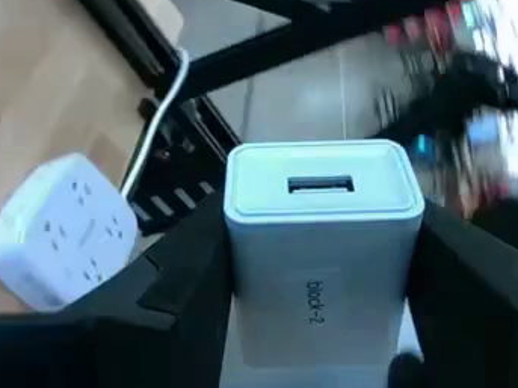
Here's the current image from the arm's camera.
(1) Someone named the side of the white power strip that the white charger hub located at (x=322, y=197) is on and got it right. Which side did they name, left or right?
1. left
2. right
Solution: 2
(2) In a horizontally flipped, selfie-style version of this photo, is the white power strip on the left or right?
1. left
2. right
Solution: 2
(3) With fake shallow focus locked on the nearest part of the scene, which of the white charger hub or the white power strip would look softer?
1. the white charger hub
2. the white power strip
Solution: 2
